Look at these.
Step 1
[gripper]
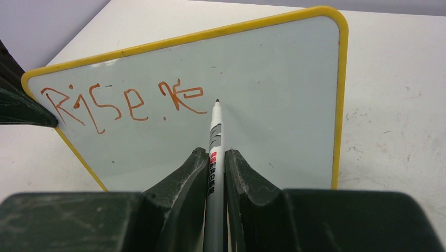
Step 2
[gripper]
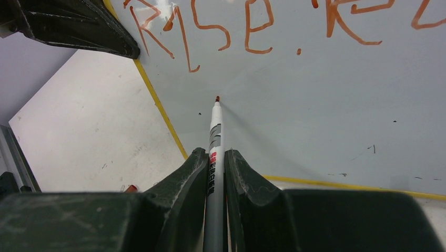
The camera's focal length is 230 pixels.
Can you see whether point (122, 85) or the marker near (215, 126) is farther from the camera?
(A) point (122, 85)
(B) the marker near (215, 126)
A
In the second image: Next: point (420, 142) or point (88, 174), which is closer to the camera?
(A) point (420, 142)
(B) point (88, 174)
A
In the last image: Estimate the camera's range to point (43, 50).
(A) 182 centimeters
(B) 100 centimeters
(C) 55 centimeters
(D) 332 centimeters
C
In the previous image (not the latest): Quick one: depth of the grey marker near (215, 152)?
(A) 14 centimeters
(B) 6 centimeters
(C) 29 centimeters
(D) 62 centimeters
A
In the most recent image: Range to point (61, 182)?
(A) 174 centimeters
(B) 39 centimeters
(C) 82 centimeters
B
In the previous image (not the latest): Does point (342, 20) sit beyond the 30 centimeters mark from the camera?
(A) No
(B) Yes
A
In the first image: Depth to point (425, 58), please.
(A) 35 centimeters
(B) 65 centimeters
A
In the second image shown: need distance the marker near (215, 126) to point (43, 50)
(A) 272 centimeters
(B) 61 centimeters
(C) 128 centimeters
B
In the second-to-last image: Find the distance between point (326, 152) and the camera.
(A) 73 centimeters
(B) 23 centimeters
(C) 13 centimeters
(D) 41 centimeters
B
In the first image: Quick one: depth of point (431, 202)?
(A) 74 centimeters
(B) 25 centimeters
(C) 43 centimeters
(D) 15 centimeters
B
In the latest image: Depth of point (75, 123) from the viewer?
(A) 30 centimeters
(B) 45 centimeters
B
